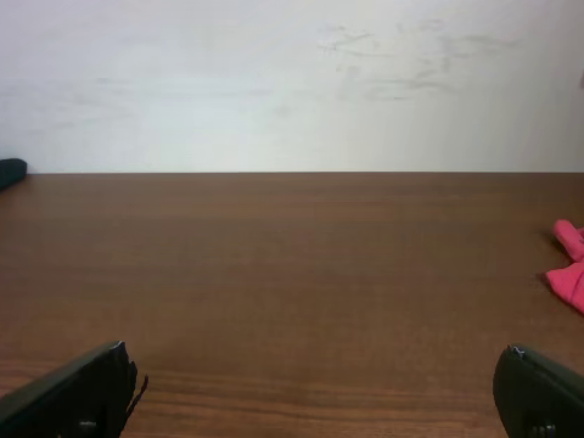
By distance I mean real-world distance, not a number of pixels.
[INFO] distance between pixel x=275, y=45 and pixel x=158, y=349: 420 millimetres.
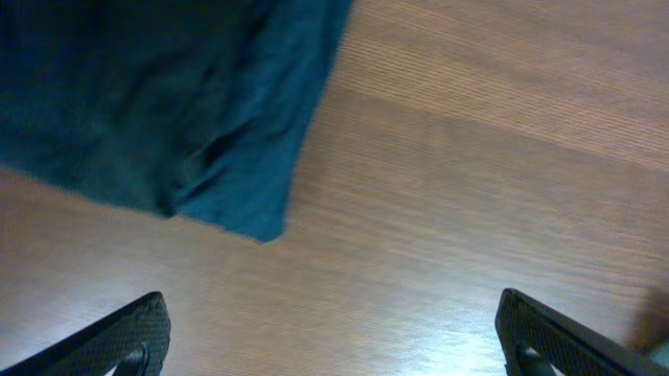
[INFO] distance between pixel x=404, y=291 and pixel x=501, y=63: 179 millimetres.
